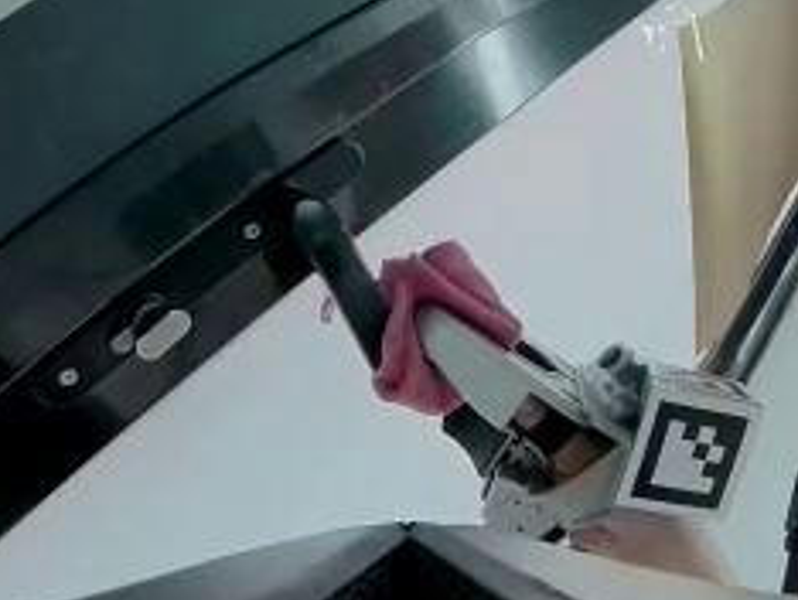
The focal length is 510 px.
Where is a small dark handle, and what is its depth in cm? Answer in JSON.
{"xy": [325, 243], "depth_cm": 25.3}
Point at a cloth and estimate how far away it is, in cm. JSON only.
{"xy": [414, 390], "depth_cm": 26.9}
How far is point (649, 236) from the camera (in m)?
0.59
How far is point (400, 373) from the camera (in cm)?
26.9
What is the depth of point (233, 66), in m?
0.20
